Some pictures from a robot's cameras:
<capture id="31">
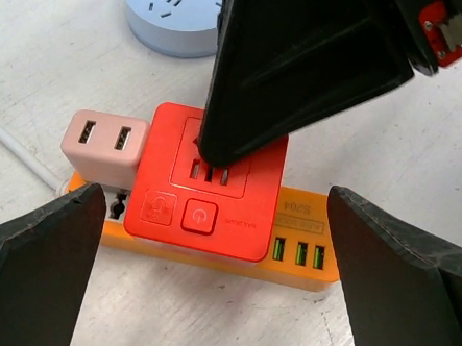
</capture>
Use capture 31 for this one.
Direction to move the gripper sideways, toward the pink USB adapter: left.
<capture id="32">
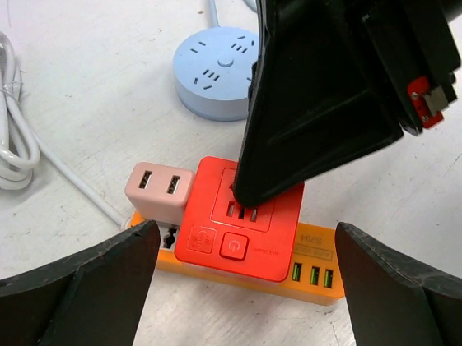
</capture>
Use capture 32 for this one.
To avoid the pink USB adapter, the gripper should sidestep right.
